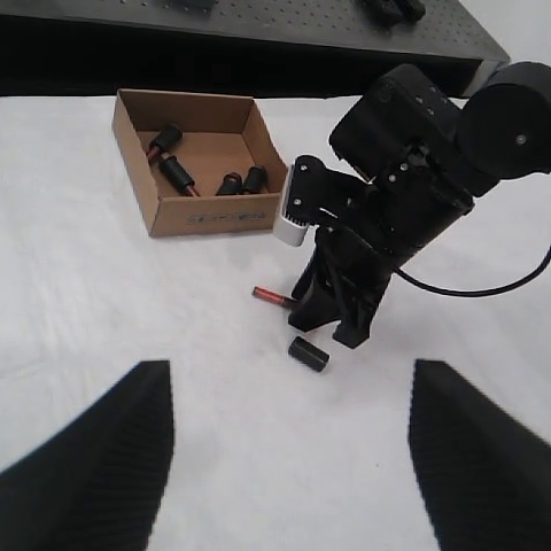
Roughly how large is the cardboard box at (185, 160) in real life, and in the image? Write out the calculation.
Actual size ≈ 15.5 cm
Opposite edges: (125, 164), (278, 155)
Size in the image = √((278 - 125)² + (164 - 155)²) = 153 px
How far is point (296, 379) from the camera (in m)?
0.488
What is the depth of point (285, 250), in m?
0.575
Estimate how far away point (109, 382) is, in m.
0.428
